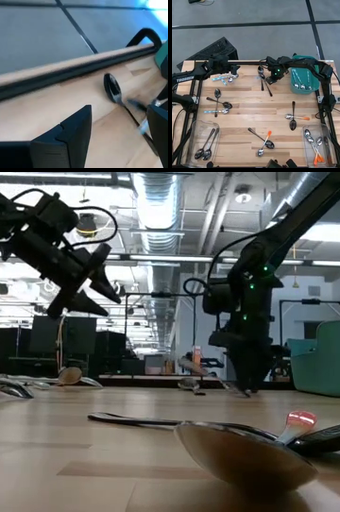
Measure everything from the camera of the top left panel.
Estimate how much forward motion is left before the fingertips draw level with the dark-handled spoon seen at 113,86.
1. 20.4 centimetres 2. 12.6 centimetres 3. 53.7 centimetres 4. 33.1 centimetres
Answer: 1. 20.4 centimetres
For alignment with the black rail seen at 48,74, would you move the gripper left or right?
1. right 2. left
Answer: 2. left
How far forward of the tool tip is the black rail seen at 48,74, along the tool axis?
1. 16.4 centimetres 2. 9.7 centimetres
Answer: 1. 16.4 centimetres
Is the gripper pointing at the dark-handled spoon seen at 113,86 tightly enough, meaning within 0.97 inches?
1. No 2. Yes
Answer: 1. No
